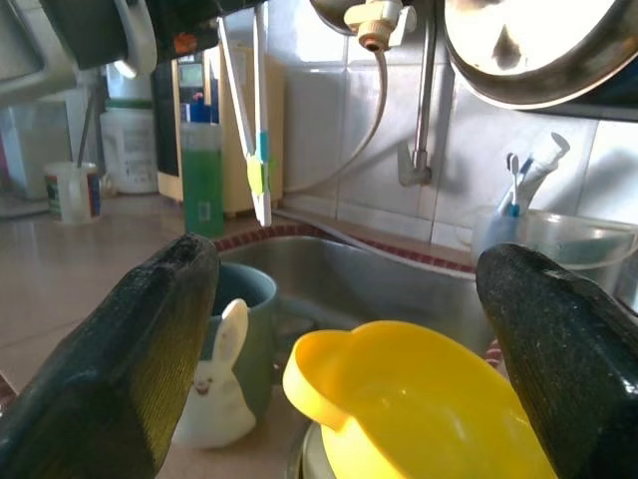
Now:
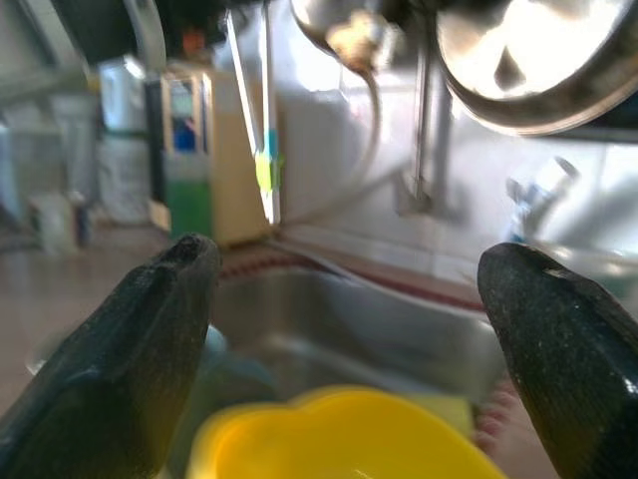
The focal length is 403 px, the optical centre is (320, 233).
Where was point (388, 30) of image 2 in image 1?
[403, 10]
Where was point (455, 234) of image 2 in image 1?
[453, 203]
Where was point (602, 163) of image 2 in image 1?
[592, 138]
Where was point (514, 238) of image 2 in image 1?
[511, 208]
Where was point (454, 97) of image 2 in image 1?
[456, 73]
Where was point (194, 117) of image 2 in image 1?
[204, 87]
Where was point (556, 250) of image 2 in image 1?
[547, 218]
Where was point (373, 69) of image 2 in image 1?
[386, 48]
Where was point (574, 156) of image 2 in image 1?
[567, 131]
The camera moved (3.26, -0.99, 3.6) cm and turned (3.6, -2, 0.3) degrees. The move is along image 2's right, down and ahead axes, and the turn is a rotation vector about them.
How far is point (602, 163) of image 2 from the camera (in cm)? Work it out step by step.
Same point in image 1: (592, 138)
Lens distortion: small
With the camera's turn undone = (592, 138) rotated by (-3.6, 2, -0.3) degrees = (609, 161)
Parallax in x = 609 - 602 = 7 px, too small to triangulate
Depth ≈ 45.7 cm
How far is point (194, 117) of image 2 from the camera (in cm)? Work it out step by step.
Same point in image 1: (204, 87)
Lens distortion: small
With the camera's turn undone = (204, 87) rotated by (-3.6, 2, -0.3) degrees = (221, 117)
Parallax in x = 221 - 194 = 27 px
Pixels from centre = 221 - 320 = -99 px
Depth = (focal length × move right - pixels from centre × move ahead) / parallax = (403 × 3.26 - (-99) × 3.6) / 27 = (1313.78 - (-356.4)) / 27 = 1670.18 / 27 = 61.9 cm
